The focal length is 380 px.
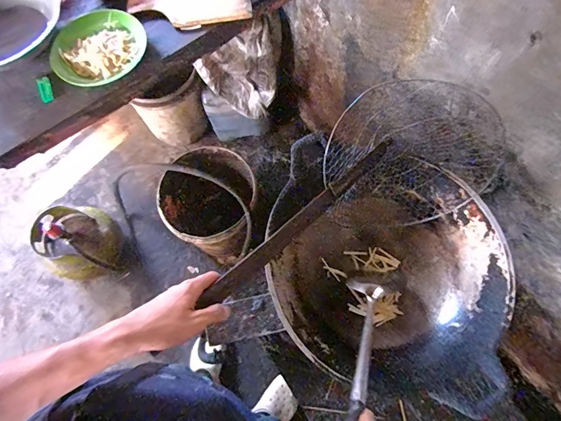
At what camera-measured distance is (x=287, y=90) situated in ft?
5.06

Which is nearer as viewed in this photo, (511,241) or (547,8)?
(547,8)

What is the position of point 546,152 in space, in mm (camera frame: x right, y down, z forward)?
(525, -116, 769)

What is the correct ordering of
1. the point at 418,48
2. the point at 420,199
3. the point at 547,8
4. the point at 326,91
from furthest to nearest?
the point at 326,91 > the point at 418,48 > the point at 420,199 > the point at 547,8

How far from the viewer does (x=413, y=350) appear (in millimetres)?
750

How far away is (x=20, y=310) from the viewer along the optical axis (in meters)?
1.59

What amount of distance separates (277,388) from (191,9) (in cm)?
124.3

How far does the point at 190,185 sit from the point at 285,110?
60.7cm

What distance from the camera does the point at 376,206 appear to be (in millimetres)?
801

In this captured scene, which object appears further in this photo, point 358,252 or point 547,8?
point 358,252

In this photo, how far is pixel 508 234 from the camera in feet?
3.20

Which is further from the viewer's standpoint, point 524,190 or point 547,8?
point 524,190

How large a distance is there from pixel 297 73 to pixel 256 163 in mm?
451

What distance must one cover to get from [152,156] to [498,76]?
1.46 metres

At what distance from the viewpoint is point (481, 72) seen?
2.560 ft

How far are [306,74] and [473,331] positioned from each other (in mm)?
1064

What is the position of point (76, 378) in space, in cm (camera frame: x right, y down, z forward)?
(-21.0, 17.2, 38.7)

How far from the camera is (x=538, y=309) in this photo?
3.631 ft

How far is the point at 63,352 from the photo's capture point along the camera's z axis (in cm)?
37.8

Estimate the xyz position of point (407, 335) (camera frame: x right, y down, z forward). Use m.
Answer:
(0.249, 0.246, 0.770)

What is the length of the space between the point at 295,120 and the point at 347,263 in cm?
93.7

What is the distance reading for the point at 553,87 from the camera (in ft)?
2.20

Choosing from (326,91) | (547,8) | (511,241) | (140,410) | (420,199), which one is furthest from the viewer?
(326,91)
